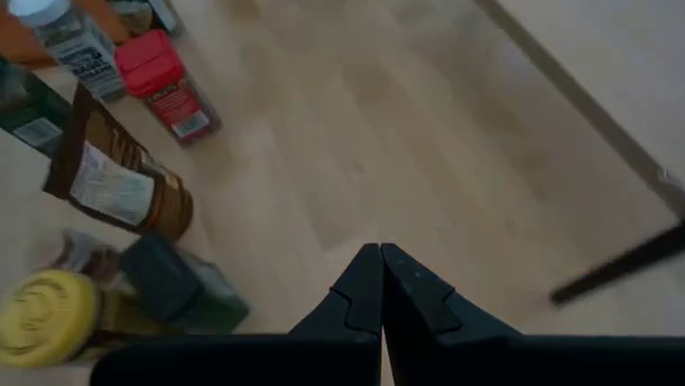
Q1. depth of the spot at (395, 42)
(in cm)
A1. 39.3 cm

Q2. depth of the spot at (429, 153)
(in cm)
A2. 32.8 cm

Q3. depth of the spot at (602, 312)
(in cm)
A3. 25.5 cm

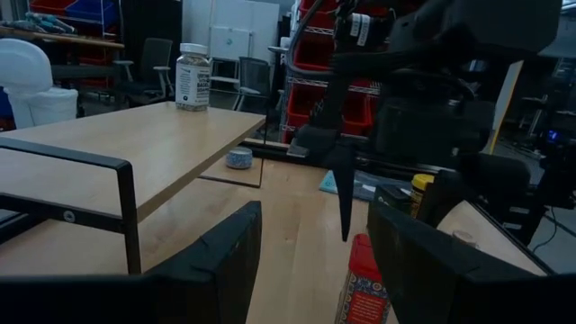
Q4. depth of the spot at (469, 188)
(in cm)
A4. 22.8 cm

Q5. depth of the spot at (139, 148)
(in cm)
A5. 28.8 cm

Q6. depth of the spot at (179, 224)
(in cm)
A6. 42.0 cm

